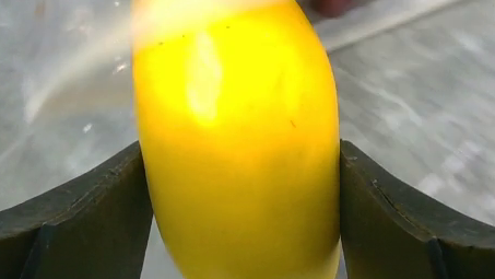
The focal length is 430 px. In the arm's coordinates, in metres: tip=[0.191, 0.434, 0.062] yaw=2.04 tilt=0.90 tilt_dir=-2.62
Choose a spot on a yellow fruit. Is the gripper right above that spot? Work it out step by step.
Yellow fruit: pixel (236, 97)
Where the gripper would land: (245, 149)
Gap right in the image ≈ 0.002 m
Gap up in the image ≈ 0.017 m
Image right, in the arm's axes = (cos(yaw), sin(yaw)) = (cos(2.04), sin(2.04)) = (-0.452, 0.892)
Image up, in the arm's axes = (-sin(yaw), cos(yaw)) = (-0.892, -0.452)
Move = gap right · image right + gap up · image up = 0.002 · (-0.452, 0.892) + 0.017 · (-0.892, -0.452) = (-0.016, -0.006) m
Goal = tip + move = (0.191, 0.434) + (-0.016, -0.006) = (0.175, 0.428) m
Length of the move = √((-0.016)² + (-0.006)²) = 0.017 m
Lined up (within 0.02 m)? 0.017 < 0.02, so yes
